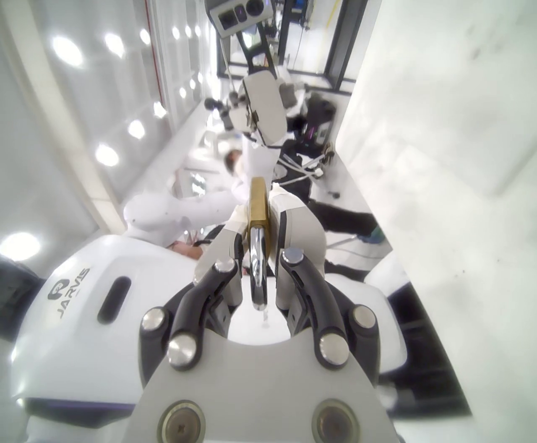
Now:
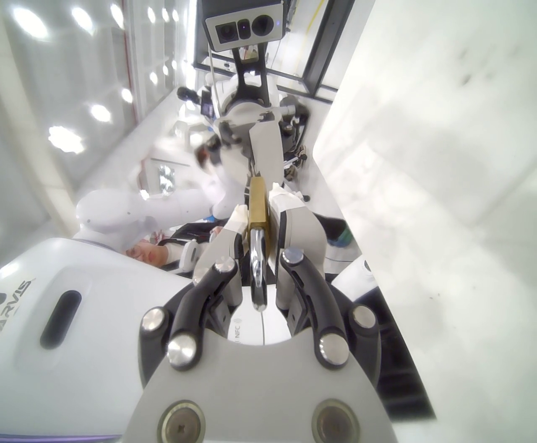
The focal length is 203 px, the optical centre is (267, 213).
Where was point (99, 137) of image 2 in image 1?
[137, 152]
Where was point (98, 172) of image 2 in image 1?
[138, 183]
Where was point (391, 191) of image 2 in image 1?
[412, 173]
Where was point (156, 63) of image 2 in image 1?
[183, 78]
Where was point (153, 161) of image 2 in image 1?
[186, 171]
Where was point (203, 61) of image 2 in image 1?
[225, 71]
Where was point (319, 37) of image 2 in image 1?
[338, 31]
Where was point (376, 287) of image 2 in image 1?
[409, 282]
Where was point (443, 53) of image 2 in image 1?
[452, 31]
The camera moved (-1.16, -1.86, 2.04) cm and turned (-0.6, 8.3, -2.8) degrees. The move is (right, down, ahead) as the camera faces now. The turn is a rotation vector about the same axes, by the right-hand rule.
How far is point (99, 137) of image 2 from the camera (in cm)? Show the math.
Match in image 1: (137, 152)
Lens distortion: too large to triangulate
Depth ≈ 374.5 cm
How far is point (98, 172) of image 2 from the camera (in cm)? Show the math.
Match in image 1: (138, 183)
Lens distortion: too large to triangulate
Depth ≈ 382.4 cm
